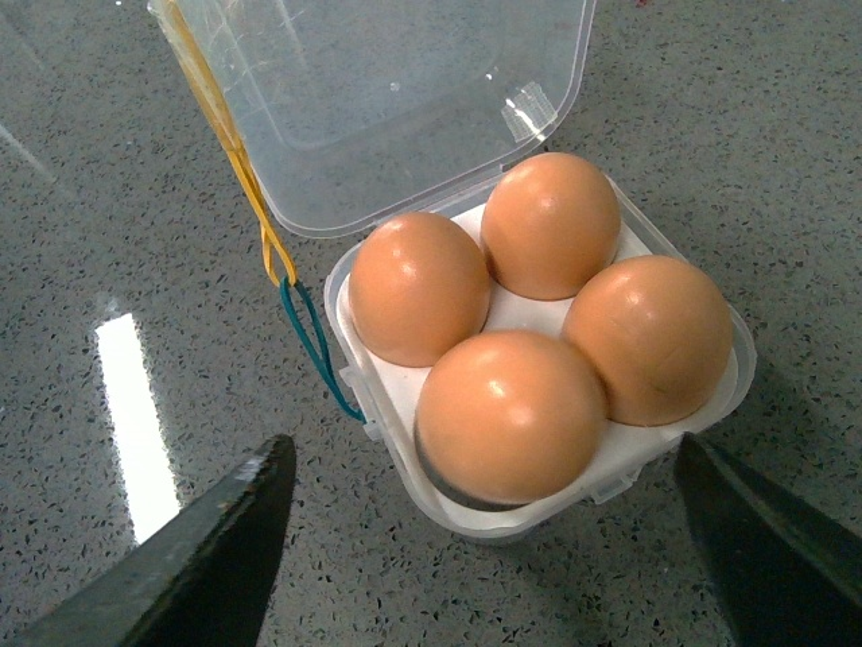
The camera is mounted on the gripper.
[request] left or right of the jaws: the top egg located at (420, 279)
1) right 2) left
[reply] 2
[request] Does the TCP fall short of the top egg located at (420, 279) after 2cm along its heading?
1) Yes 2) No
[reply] 1
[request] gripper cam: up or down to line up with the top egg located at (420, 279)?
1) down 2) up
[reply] 2
